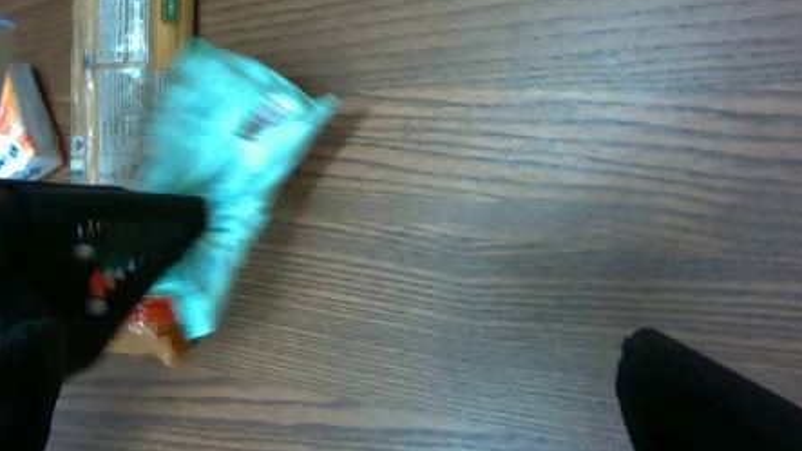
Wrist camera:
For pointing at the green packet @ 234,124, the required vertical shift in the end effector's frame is down.
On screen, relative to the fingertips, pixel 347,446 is lower.
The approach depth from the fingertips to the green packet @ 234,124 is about 183 millimetres.
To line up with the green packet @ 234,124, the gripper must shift left.
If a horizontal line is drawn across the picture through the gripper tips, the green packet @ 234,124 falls above it.
